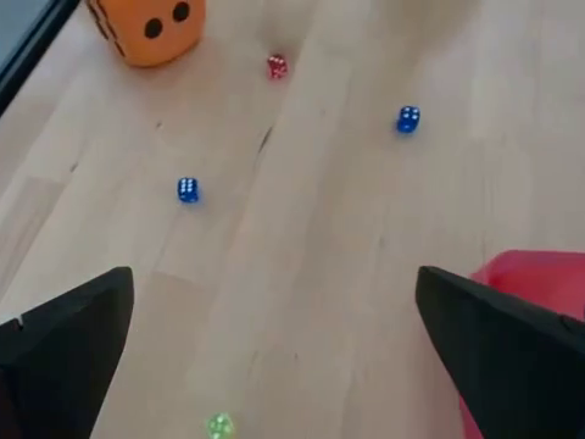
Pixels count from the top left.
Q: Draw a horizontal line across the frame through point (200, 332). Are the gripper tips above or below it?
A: above
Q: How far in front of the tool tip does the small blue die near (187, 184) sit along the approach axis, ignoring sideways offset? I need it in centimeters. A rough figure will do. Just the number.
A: 18
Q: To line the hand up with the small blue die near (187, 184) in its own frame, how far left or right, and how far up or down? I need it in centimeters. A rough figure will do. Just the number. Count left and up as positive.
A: [5, -2]
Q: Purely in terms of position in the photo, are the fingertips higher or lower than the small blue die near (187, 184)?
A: lower
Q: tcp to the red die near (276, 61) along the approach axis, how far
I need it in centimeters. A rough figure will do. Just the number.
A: 26
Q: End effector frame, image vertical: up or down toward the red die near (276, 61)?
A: up
